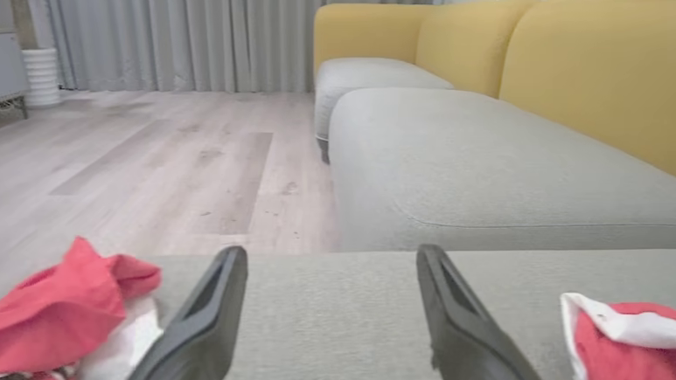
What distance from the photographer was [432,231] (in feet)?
1.879

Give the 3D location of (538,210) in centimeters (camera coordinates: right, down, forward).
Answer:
(27.8, 2.9, 59.3)

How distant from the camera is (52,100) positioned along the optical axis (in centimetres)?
287.0

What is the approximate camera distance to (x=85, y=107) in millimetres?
2862

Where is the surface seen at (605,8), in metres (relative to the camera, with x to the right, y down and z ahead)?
(0.662, -0.450, 1.083)

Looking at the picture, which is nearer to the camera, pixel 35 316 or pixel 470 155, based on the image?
pixel 35 316

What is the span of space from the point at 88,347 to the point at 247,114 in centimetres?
266.4

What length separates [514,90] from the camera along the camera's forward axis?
4.902 feet

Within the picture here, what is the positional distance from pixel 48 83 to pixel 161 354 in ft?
11.209

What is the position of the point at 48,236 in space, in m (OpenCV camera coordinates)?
(-0.836, 0.133, 1.195)

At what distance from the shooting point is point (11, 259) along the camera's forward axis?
1072 millimetres

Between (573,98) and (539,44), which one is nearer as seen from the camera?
(573,98)

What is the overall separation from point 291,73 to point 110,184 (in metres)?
2.336

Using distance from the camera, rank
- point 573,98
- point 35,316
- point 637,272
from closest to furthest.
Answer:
point 35,316, point 637,272, point 573,98

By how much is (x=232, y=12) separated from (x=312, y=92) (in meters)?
0.874

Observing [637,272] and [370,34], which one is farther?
[370,34]

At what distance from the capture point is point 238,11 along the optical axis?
136.51 inches

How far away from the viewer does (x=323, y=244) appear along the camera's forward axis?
1.186 meters

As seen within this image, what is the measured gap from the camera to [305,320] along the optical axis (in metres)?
0.304

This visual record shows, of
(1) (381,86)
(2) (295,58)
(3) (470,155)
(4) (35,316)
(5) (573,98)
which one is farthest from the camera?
(2) (295,58)

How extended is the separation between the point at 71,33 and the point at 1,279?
3.106m

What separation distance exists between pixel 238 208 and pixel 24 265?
0.608m

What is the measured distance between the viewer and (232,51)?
11.695ft
